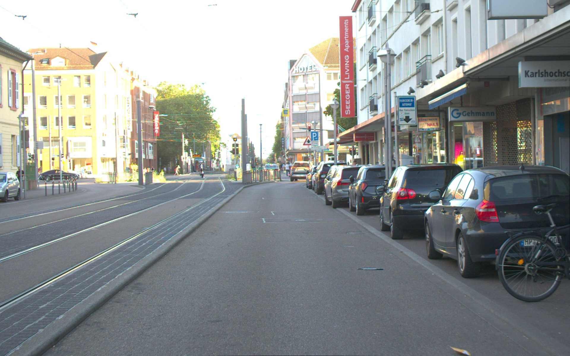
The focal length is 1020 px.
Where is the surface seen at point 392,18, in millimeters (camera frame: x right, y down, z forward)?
(6231, -8807, 57963)

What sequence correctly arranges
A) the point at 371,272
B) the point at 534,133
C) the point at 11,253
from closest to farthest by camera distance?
the point at 371,272 → the point at 11,253 → the point at 534,133

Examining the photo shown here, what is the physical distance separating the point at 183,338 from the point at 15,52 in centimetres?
5705

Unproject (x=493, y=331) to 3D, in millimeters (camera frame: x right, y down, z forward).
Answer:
(1963, 1452, 9477)

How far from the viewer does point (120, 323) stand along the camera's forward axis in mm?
9846

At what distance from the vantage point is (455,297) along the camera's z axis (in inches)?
465

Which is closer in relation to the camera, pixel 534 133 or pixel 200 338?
pixel 200 338

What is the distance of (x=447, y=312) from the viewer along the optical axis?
10574 millimetres

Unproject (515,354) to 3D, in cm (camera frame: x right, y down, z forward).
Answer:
(191, 147, 835)

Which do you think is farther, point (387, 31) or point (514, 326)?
point (387, 31)

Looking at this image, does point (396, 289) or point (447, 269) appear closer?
point (396, 289)

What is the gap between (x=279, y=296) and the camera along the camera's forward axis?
11827 mm

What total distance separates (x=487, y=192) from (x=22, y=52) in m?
54.9

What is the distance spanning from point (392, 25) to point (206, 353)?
51.4m

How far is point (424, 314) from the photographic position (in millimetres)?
10506

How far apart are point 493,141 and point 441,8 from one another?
11.2m

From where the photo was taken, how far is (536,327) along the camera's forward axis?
948 cm

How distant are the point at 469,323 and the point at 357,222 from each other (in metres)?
17.1

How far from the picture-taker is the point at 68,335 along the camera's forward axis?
8724 millimetres

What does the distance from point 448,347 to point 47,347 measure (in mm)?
3326

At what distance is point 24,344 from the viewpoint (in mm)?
8208

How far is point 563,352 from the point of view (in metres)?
8.30

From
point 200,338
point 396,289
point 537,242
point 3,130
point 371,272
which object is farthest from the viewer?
point 3,130
